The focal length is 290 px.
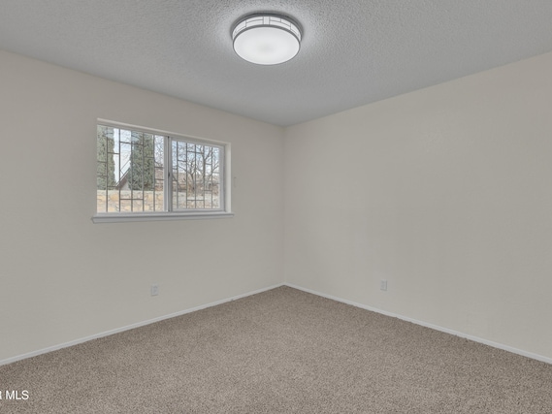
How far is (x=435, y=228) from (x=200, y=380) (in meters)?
2.37

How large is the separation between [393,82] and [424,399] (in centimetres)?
247

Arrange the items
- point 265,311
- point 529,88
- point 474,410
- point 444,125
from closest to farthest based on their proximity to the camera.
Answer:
point 474,410, point 529,88, point 444,125, point 265,311

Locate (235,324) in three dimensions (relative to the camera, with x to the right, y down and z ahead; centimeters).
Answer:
(-40, 116, 284)

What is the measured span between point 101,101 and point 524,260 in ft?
12.2

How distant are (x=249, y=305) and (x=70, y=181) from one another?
2.18 meters

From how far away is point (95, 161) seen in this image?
2497 millimetres

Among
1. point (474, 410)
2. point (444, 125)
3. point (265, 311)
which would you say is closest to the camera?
point (474, 410)

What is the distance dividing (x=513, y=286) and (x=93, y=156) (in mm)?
3630

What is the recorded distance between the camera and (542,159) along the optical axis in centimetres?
218

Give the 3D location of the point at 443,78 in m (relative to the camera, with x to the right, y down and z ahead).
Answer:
(1.47, -1.13, 2.56)

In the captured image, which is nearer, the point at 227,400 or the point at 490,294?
the point at 227,400

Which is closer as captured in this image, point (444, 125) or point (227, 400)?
point (227, 400)

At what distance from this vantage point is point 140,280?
2784mm

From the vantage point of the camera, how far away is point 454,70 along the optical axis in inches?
94.8

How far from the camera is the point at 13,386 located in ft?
6.03

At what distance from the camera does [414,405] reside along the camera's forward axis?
5.63 feet

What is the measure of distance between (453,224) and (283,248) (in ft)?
7.27

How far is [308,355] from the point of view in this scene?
2276 millimetres

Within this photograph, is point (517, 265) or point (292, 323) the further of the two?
point (292, 323)

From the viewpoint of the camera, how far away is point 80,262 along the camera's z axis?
7.91ft

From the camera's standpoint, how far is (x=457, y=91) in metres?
2.58

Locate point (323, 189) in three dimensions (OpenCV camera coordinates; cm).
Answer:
(60, -22, 368)
